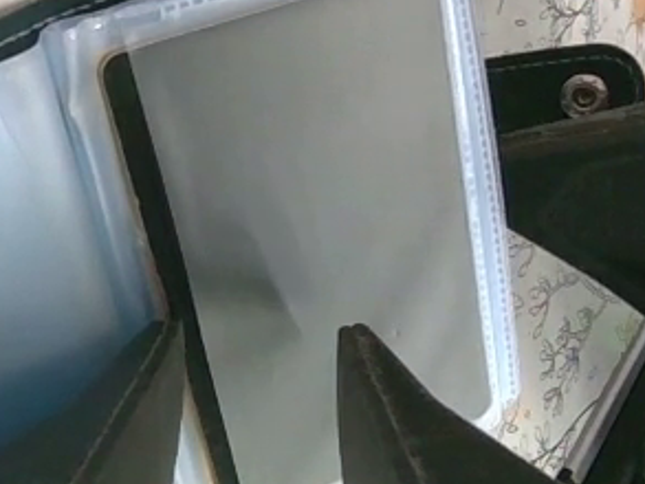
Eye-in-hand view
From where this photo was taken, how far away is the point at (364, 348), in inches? around 5.0in
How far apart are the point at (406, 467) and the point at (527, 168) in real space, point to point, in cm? around 9.1cm
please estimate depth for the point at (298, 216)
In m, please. around 0.146m
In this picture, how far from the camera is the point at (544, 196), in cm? around 16.9cm
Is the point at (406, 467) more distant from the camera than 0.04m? yes
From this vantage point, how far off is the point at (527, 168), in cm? around 16.7cm
